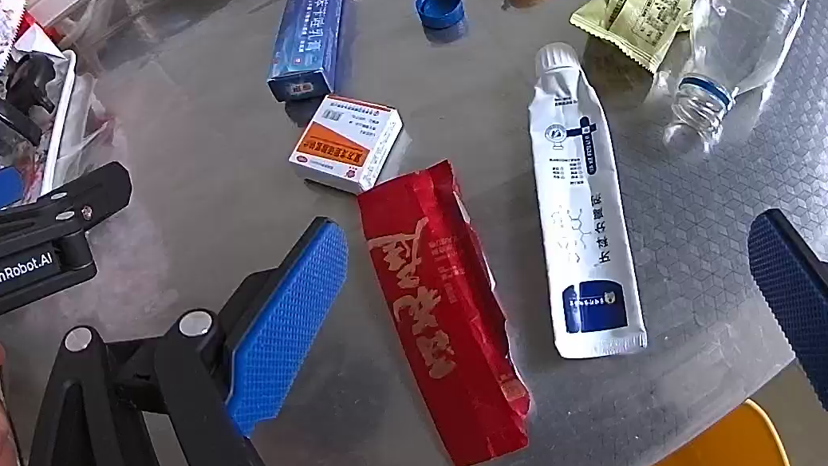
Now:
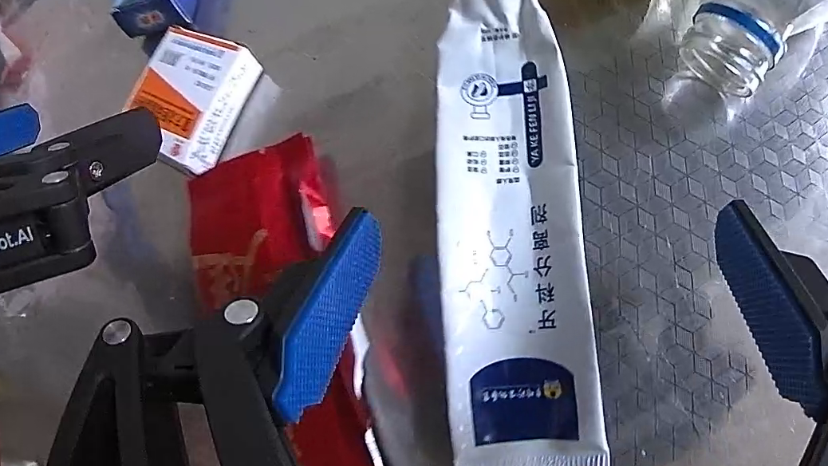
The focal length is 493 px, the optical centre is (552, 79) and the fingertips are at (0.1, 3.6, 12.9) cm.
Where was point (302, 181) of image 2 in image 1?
[453, 188]
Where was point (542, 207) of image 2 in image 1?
[597, 195]
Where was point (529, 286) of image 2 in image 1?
[592, 239]
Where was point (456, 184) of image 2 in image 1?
[548, 185]
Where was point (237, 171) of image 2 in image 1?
[398, 186]
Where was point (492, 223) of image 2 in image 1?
[570, 205]
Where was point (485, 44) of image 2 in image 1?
[557, 107]
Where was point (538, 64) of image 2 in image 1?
[590, 117]
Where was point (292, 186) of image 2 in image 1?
[442, 192]
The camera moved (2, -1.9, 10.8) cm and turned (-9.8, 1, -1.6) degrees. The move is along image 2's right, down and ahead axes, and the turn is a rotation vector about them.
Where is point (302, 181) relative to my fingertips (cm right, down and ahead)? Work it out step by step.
In image 1: (453, 188)
Lens distortion: too large to triangulate
Depth: about 13.4 cm
Right of the camera: about -7.6 cm
Down from the camera: about 3.1 cm
From the fingertips = (right, down, depth) - fingertips = (-7.6, 3.1, 13.4) - (0.1, 3.6, 12.9) = (-7.7, -0.5, 0.5) cm
Is that point where the fingertips would close? no
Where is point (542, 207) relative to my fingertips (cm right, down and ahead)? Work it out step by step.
In image 1: (597, 195)
Lens distortion: small
Without the rotation = (597, 195) rotated by (9.8, -1, 1.6) degrees = (585, 110)
Disparity in y = 110 - 207 = -97 px
Pixels from centre = 110 - 79 = 31 px
Depth = (focal length * move down - pixels from centre * move ahead) / disparity = (493 * (-1.9) - 31 * 10.8) / (-97) = (-936.7 - 334.8) / (-97) = -1271.5 / (-97) = 13.1 cm
Right of the camera = (x - centre x) * depth / focal length = (542 - 552) * 13.1 / 493 = -0.3 cm
Down from the camera = (y - centre y) * depth / focal length = (207 - 79) * 13.1 / 493 = 3.4 cm
From the fingertips = (right, down, depth) - fingertips = (-0.3, 3.4, 13.1) - (0.1, 3.6, 12.9) = (-0.4, -0.2, 0.2) cm
Is that point where the fingertips would close? yes
